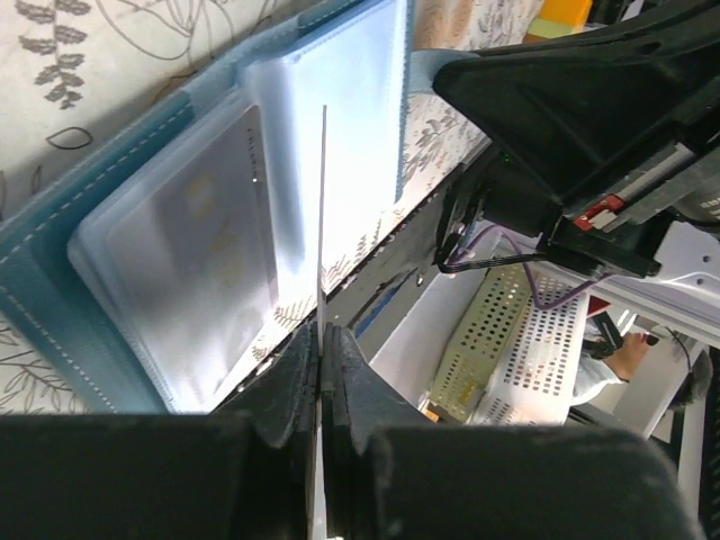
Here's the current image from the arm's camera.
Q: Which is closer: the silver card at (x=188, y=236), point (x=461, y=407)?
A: the silver card at (x=188, y=236)
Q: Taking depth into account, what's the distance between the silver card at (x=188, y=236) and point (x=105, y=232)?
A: 24 mm
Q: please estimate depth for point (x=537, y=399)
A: 726 mm
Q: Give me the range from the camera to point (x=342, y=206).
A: 184 mm
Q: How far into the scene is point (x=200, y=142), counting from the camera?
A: 106 mm
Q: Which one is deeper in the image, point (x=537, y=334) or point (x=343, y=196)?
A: point (x=537, y=334)
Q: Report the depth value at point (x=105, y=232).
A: 86 mm
